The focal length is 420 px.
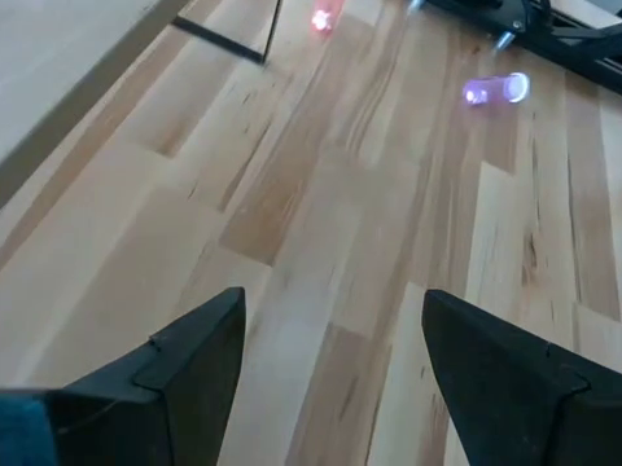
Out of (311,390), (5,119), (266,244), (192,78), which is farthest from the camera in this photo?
(192,78)

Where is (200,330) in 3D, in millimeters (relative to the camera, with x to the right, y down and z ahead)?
(-21, 18, 77)

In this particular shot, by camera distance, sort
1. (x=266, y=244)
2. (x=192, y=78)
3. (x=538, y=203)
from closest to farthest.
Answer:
(x=266, y=244) → (x=192, y=78) → (x=538, y=203)

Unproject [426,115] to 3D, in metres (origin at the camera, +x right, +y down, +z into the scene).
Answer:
(0.103, -0.104, 0.376)

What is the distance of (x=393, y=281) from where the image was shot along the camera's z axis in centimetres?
28.6

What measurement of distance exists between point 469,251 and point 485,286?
1.11 inches

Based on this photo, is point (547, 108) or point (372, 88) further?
point (547, 108)

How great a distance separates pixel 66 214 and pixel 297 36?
9.89 inches

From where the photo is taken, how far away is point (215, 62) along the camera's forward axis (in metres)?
0.336

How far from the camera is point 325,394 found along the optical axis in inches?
9.44

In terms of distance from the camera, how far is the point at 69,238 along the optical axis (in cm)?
23.9

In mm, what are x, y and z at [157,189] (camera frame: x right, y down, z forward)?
(-99, -28, 270)

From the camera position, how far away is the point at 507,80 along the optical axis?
1.330 ft

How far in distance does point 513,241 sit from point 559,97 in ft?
0.713

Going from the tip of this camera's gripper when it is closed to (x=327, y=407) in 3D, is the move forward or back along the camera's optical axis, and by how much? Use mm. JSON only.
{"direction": "forward", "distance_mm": 127}

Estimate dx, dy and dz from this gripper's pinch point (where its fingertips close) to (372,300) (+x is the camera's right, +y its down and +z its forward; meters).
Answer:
(0.032, 0.024, 0.165)

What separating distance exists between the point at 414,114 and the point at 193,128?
7.53 inches

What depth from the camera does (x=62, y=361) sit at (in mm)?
211

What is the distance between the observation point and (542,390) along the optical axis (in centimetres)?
6.3

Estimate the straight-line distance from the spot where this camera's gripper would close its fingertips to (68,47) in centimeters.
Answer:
10.8

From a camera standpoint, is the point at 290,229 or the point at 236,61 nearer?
the point at 290,229

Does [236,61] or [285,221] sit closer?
[285,221]

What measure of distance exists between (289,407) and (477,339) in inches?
6.88

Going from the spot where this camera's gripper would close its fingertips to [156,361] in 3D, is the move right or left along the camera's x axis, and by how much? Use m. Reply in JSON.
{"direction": "left", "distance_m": 0.033}

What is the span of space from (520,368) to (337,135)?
0.935 feet

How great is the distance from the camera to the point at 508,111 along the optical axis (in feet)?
1.352

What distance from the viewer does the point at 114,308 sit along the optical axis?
229 mm
